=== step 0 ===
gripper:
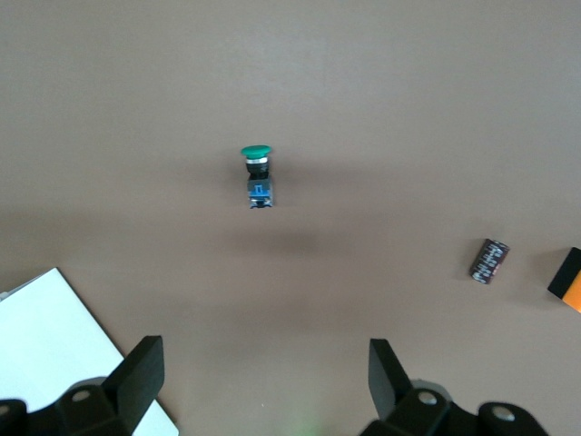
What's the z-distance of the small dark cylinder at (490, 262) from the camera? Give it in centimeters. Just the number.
50.1
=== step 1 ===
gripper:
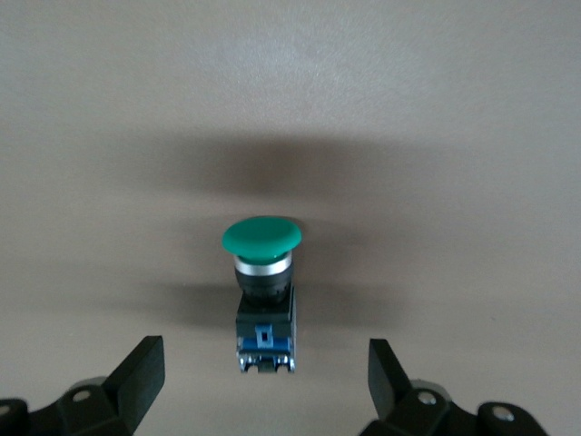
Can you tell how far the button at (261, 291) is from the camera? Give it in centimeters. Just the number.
17.1
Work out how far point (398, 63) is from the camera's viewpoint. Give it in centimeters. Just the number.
17.2
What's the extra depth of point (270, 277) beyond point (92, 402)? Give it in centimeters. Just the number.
6.5
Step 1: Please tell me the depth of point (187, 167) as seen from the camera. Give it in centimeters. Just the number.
19.0
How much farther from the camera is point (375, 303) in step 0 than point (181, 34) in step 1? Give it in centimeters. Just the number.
37.4
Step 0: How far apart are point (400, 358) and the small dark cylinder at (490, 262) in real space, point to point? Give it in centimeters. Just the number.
21.2
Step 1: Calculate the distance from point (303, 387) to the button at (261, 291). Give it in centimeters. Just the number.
9.8
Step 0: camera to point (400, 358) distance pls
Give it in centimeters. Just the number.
57.6
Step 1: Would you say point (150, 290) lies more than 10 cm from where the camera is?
Yes.
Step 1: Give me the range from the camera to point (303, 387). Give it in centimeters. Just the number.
22.9
